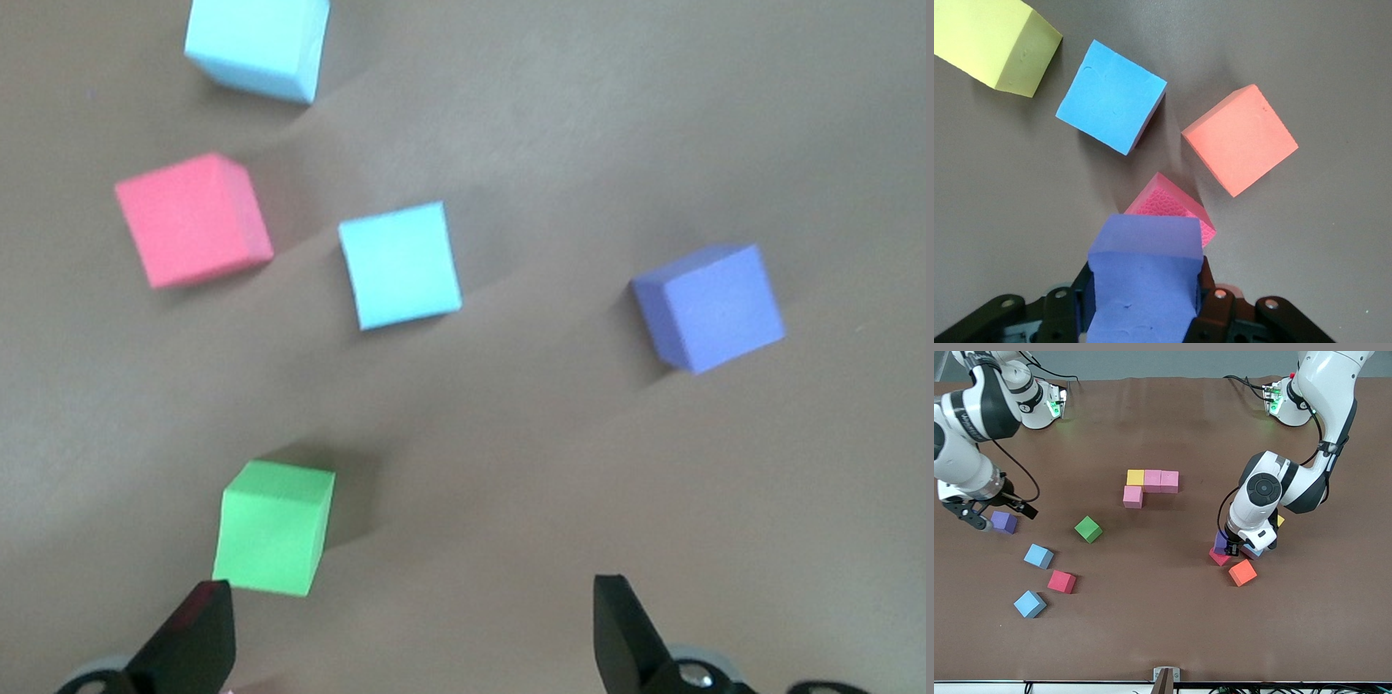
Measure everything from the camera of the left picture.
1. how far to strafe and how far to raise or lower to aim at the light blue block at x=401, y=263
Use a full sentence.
To face the light blue block at x=401, y=263 head-on, the hand should translate 1.8 cm left and 9.5 cm up.
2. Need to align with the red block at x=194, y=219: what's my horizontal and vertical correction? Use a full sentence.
The horizontal and vertical correction to target the red block at x=194, y=219 is 13.3 cm left and 12.0 cm up.
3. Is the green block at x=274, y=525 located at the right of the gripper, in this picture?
no
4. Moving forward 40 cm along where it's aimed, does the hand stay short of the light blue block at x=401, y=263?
no
